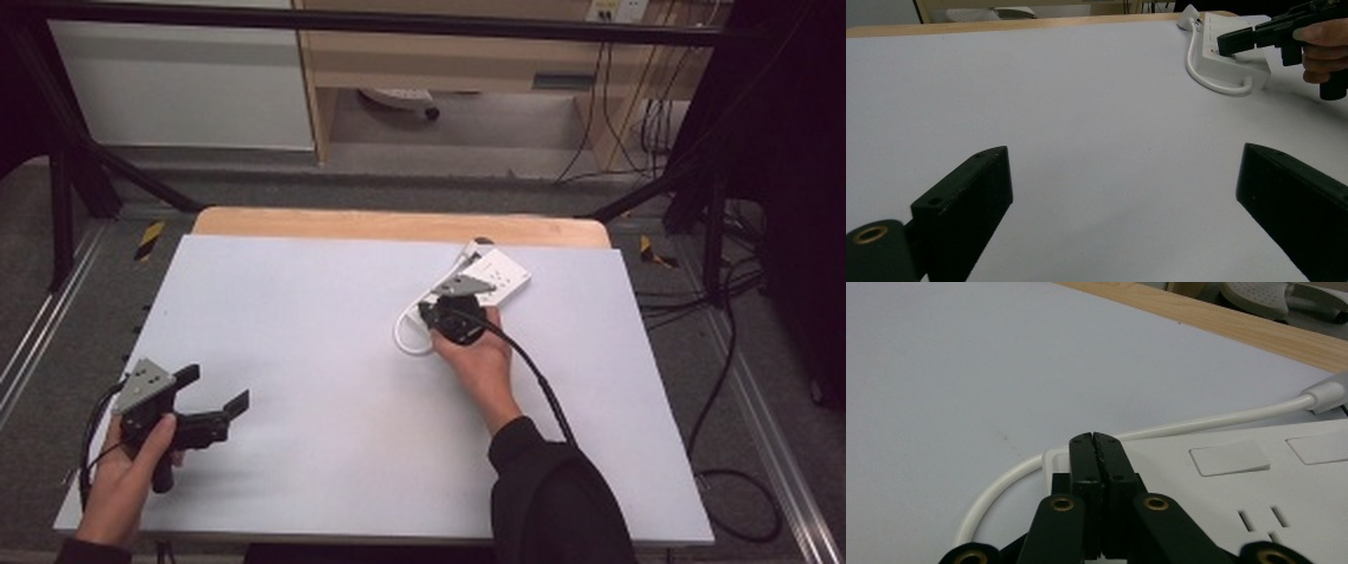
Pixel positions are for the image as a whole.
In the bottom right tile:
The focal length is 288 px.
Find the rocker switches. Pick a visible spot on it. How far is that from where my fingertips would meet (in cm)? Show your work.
Where the fingertips would meet: pixel (1090, 461), depth ≈ 11.2 cm
Rocker switches: pixel (1228, 460), depth ≈ 11.6 cm
Ahead = object depth − fingertip depth = 11.6 − 11.2 = 0.4 cm
Right of the fingertips ≈ 5.7 cm
Down from the fingertips ≈ 0.0 cm
Straight-line distance = √(ahead² + right² + down²) = √(0.4² + 5.7² + 0.0²) = 5.7 cm
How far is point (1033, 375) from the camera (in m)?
0.194
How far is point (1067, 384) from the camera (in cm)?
18.8
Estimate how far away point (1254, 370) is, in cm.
19.3
